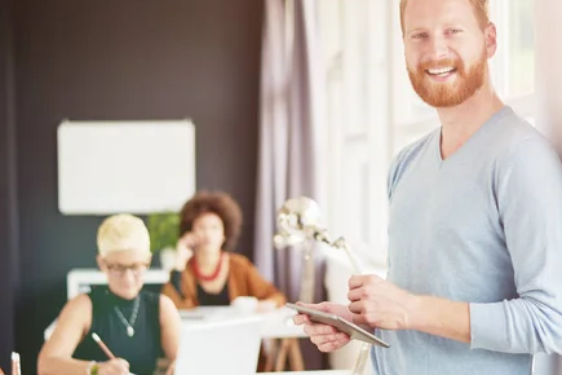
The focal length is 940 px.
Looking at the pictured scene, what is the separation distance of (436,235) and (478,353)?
218mm

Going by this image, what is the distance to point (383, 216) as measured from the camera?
4658mm

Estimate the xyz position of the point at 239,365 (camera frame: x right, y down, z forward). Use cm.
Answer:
(-13, 54, 286)

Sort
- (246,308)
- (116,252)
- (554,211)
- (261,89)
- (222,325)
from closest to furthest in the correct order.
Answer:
(554,211)
(222,325)
(116,252)
(246,308)
(261,89)

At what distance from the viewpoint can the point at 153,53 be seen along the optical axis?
724 centimetres

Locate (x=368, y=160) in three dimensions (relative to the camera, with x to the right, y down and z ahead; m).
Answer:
(0.45, -0.14, 4.85)

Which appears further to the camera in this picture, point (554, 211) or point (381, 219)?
point (381, 219)

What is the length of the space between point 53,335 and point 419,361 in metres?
1.82

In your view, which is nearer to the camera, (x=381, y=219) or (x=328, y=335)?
(x=328, y=335)

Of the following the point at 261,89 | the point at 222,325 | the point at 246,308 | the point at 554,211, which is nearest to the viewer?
the point at 554,211

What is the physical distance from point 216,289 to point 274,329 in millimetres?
647

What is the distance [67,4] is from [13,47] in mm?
521

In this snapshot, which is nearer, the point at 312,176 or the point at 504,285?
the point at 504,285

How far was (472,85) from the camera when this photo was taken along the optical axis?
1.66 m

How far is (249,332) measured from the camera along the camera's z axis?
2838mm

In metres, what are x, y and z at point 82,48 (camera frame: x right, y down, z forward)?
(-1.51, -1.05, 7.17)

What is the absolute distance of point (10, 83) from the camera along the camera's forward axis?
6.66 m

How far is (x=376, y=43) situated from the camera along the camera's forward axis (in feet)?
15.5

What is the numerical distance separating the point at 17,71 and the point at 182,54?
1.25 m

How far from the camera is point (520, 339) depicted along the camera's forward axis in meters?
1.51

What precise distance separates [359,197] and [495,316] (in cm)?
410

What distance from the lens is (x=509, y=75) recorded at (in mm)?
2904

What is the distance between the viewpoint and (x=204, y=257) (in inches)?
200
